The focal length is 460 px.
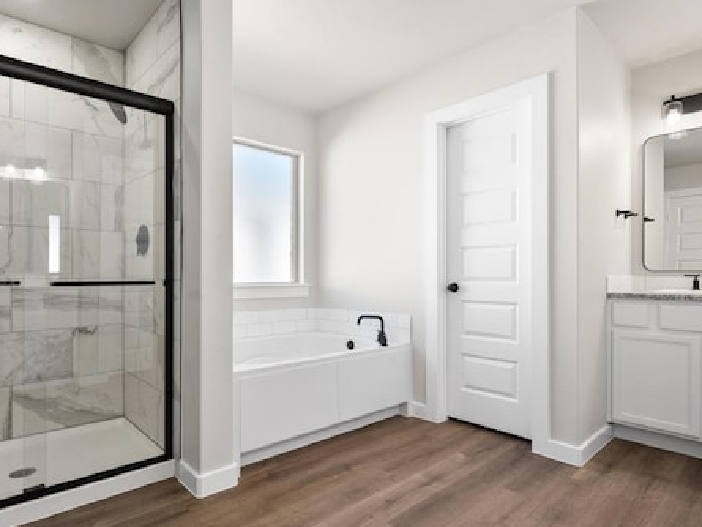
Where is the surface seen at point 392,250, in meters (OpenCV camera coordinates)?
(0.31, -0.10, 3.59)

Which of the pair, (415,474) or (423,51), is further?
(423,51)

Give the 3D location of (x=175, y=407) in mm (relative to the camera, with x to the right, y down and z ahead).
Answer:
(-926, 761, 2314)

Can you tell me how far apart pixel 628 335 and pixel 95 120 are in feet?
11.0

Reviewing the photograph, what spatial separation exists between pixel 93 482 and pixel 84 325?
805 mm

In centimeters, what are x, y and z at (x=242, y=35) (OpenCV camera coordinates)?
(-70, -144, 289)

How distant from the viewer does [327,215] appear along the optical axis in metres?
4.13

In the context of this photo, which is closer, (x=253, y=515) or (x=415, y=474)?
(x=253, y=515)

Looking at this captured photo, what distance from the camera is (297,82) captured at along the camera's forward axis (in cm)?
357

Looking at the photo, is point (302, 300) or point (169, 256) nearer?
point (169, 256)

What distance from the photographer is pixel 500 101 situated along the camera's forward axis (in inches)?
118

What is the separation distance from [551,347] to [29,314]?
2800 mm

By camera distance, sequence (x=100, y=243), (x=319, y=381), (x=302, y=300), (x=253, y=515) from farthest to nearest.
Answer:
(x=302, y=300)
(x=319, y=381)
(x=100, y=243)
(x=253, y=515)

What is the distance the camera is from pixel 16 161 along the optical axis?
211 centimetres

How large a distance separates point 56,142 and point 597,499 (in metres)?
3.15

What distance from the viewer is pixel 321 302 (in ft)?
13.7

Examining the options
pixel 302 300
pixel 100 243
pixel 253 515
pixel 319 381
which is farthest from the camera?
pixel 302 300

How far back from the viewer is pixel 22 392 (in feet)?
7.09

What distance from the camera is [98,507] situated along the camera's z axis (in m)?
1.96

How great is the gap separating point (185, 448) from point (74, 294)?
98 cm

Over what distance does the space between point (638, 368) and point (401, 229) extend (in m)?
1.76

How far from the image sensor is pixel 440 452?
2720 mm

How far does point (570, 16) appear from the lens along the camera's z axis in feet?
8.84
